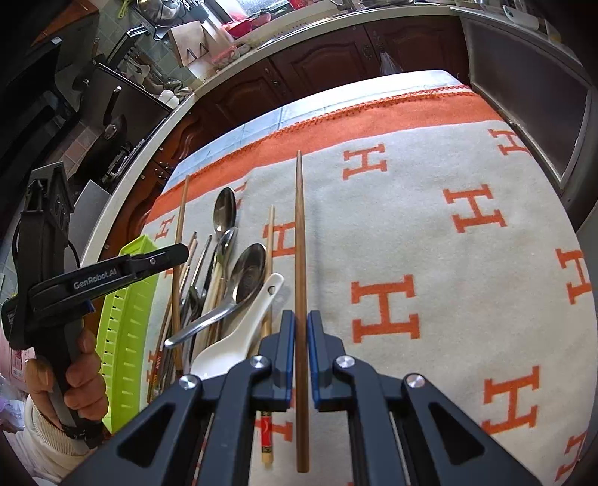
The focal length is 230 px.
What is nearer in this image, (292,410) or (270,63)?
(292,410)

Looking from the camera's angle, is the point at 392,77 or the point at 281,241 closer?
the point at 281,241

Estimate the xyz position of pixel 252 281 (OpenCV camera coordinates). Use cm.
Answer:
(-4.3, 2.2, 20.0)

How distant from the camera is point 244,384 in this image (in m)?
0.067

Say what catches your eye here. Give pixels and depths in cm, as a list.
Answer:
- lime-green tray [127,318]: 23.3 cm
- darker brown chopstick [299,232]: 15.8 cm

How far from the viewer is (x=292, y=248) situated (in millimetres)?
204

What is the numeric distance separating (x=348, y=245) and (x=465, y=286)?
0.096m

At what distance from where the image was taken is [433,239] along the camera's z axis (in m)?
0.148

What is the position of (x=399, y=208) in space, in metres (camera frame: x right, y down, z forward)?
(0.082, -0.040, 0.173)

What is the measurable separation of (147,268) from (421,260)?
210mm

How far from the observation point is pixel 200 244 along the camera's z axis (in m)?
0.277

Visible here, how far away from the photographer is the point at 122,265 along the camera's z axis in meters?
0.126

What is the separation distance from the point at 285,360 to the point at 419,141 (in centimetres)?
23.5

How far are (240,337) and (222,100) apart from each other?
966mm

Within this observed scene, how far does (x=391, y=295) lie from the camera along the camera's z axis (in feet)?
0.480

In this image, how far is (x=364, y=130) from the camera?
23.6 centimetres

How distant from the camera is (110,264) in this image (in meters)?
0.114

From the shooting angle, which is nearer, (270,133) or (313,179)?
(313,179)
